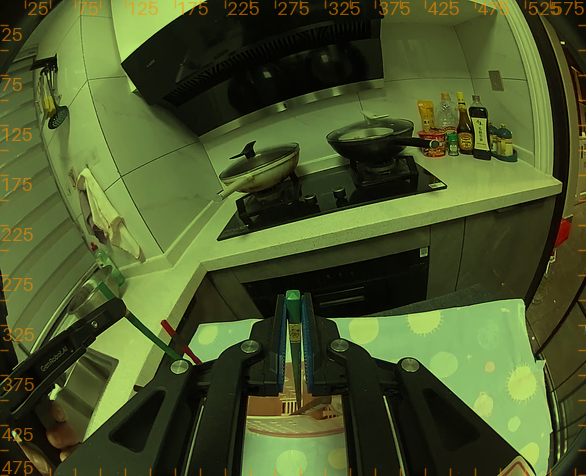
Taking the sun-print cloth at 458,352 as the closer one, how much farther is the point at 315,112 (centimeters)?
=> About 63.5 cm.
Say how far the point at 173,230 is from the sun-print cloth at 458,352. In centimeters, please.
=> About 88.6 cm.
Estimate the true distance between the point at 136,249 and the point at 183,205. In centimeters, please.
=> About 26.1 cm.
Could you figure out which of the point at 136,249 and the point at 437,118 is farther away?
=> The point at 437,118.
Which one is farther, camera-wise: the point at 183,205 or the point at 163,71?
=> The point at 183,205.
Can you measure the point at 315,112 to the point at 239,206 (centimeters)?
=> About 55.4 cm.
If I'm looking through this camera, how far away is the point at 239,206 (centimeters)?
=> About 81.7 cm.
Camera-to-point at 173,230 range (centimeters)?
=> About 74.8 cm.
